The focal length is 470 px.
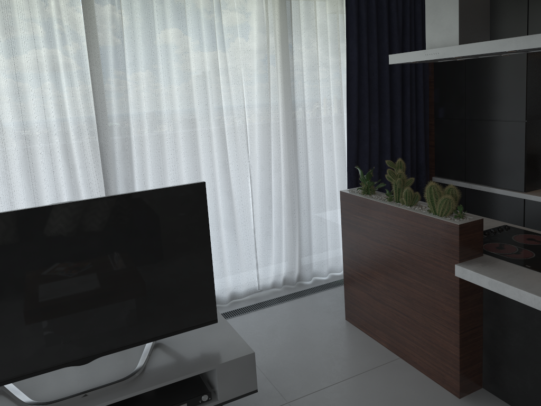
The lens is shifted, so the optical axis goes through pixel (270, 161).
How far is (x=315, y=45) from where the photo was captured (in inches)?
151

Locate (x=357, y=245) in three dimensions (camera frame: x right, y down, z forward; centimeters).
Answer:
(59, 57, 315)

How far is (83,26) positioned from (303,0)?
173cm

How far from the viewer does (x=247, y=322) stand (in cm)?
346

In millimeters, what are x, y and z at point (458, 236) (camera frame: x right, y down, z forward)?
(949, 379, 2352)

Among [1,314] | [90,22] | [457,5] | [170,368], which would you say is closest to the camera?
[1,314]

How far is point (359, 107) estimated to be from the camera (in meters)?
4.12

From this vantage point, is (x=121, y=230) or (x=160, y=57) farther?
(x=160, y=57)

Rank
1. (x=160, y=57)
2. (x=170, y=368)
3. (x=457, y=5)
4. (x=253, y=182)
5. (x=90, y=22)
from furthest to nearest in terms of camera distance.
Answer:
1. (x=253, y=182)
2. (x=160, y=57)
3. (x=90, y=22)
4. (x=457, y=5)
5. (x=170, y=368)

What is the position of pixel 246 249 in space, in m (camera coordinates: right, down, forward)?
(-0.19, 0.72, 3.81)

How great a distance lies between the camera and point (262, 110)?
3724 millimetres

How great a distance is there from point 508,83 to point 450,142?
2.53ft

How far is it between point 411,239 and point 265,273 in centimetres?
158

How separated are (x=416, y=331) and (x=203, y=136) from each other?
199 cm

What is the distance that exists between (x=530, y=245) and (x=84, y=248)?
227 cm

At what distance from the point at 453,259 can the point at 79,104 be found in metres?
2.52

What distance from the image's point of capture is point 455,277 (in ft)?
7.90

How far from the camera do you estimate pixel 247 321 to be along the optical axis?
3480 millimetres

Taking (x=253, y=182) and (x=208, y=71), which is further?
(x=253, y=182)

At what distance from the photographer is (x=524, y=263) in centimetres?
231

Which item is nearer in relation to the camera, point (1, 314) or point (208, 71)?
point (1, 314)

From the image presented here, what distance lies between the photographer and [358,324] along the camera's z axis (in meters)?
3.25

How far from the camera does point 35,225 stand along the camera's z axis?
6.13 ft
